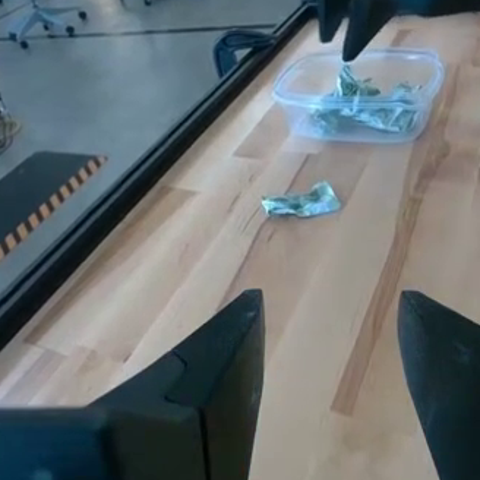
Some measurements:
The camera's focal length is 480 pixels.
### Left of the end effector or right of it, where's the squarish container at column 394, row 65?
right

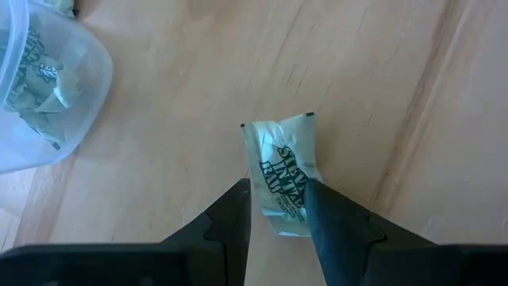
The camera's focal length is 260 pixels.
### Left of the end effector or right of it, where's the squarish container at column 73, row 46?
left

